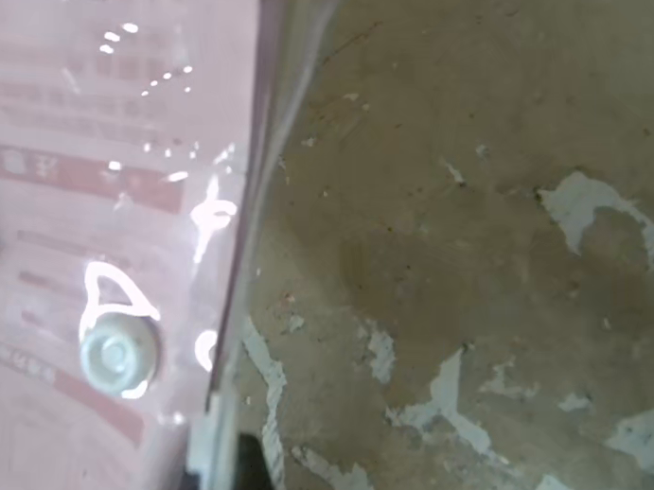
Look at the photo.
Report the depth value at the surface at column 34, row 438. I need it in centimetres. Answer: Close to 11.7 centimeters.
Compute the depth difference, the surface at column 466, row 364 minus the surface at column 177, row 89. I need it in centimetres. Answer: It's 10.0 centimeters deeper.
Tell me the distance from the viewpoint to the surface at column 16, row 259. I need it in centimetres. Answer: I'd say 9.9 centimeters.
Estimate how far from the lens the surface at column 310, row 489 is. I need it in centimetres. Answer: Looks like 19.7 centimeters.
